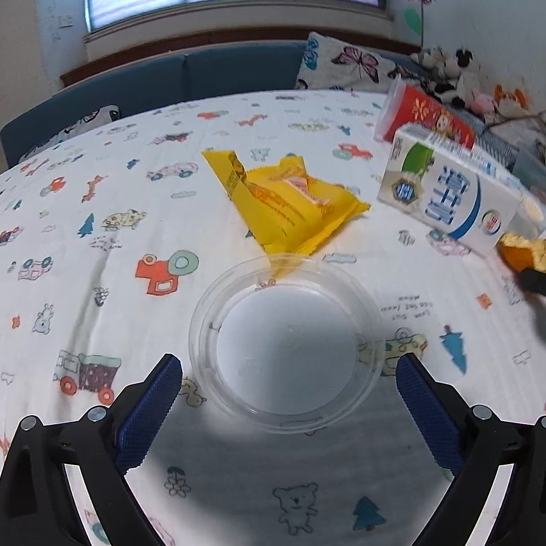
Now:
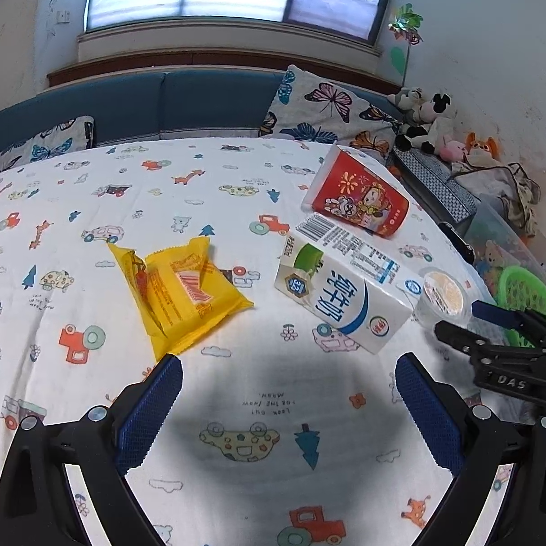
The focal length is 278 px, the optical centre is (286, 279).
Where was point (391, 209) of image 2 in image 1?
[461, 134]
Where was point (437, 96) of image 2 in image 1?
[459, 52]
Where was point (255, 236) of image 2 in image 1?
[341, 161]
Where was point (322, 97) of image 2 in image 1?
[349, 60]
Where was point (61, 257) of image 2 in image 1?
[124, 199]
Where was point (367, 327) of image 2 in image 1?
[479, 225]
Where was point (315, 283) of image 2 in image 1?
[425, 185]
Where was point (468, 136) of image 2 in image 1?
[495, 88]
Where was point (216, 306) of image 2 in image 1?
[336, 207]
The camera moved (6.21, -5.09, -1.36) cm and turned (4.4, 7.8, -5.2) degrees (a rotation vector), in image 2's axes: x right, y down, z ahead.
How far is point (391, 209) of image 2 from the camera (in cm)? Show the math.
Same point in image 1: (461, 134)
Lens distortion: too large to triangulate
Depth ≈ 29.5 cm
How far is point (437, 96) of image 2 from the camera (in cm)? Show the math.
Same point in image 1: (459, 52)
Lens distortion: too large to triangulate
Depth ≈ 93.7 cm
